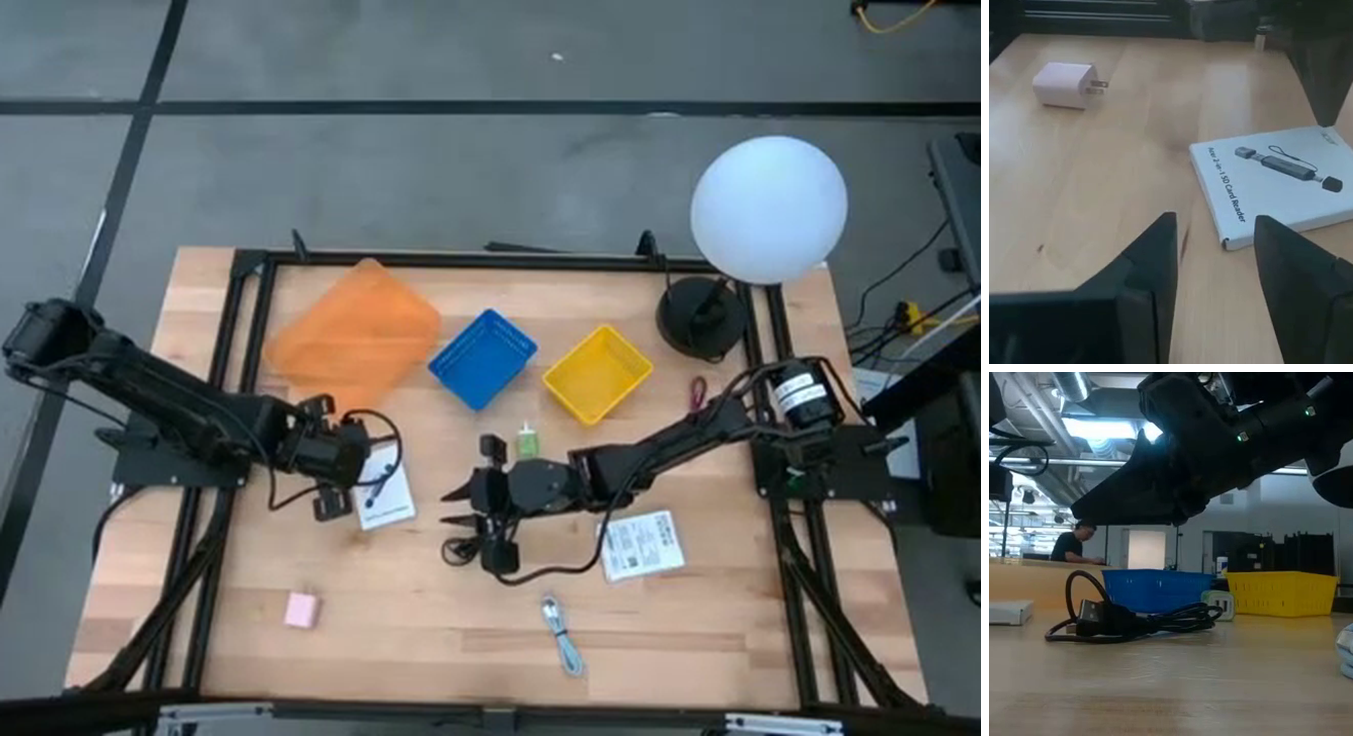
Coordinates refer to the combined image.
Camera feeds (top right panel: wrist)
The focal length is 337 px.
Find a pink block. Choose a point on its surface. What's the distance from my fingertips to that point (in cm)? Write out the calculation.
Where the fingertips would meet: pixel (1227, 235), depth: about 10.9 cm
Pink block: pixel (1066, 85), depth: about 28.5 cm
Forward = object depth - fingertip depth = 28.5 - 10.9 = 17.6 cm
Right of the fingertips: about -12.0 cm
Down from the fingertips: about -9.7 cm
Distance = sqrt(forward^2 + right^2 + down^2) = sqrt(17.6^2 + (-12.0)^2 + (-9.7)^2) = 23.4 cm
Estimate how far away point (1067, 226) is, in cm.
21.4
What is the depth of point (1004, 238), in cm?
20.7
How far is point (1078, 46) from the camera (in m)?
0.388
